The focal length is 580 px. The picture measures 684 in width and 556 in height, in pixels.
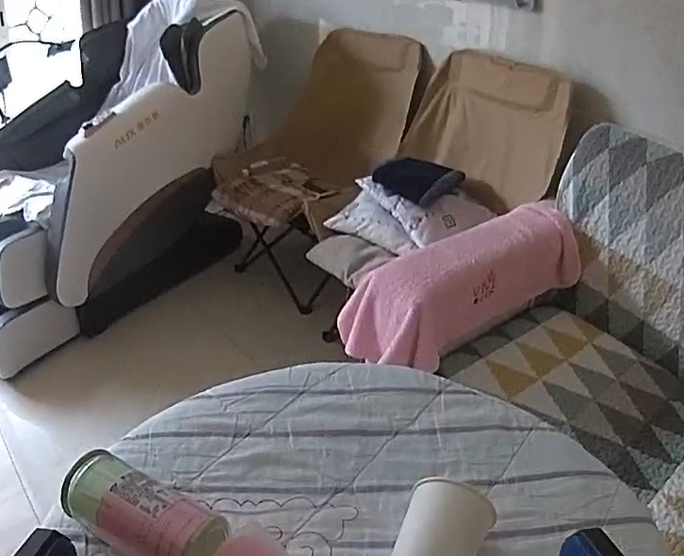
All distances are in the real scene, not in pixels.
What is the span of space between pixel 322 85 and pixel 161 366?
119.2 cm

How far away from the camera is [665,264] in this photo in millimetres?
1203

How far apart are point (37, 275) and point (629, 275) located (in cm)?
166.8

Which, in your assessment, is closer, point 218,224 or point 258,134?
point 218,224

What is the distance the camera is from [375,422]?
22.22 inches

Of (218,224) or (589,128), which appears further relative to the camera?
(218,224)

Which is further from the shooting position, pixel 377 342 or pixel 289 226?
pixel 289 226

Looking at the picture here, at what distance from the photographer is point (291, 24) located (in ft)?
7.700

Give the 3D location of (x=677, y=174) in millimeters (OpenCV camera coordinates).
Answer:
(805, -275, 1221)

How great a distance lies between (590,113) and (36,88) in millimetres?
1997

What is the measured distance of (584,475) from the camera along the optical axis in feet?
1.664

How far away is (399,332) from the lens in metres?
1.083

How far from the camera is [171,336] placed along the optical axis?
6.182 ft

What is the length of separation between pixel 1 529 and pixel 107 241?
3.078ft

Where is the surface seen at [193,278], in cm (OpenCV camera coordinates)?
(-57.2, -0.6, 220.1)

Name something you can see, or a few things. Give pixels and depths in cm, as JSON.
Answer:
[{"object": "massage chair", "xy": [121, 218], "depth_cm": 176.4}]

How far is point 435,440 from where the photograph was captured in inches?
21.55

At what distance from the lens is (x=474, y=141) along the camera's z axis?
5.571 feet
